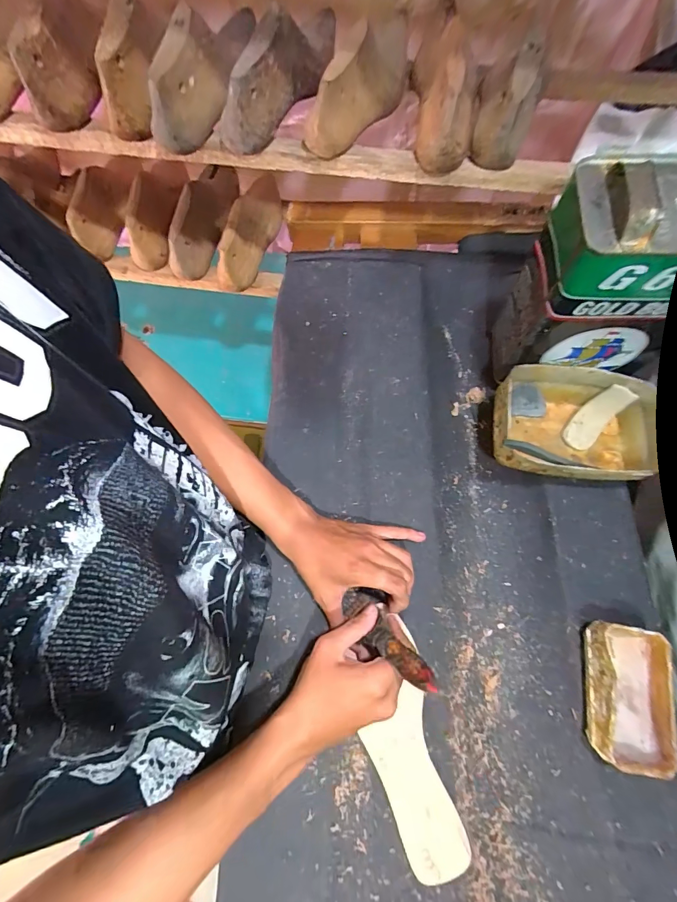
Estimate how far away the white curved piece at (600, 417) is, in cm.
49.5
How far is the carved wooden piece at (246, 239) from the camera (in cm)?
62.4
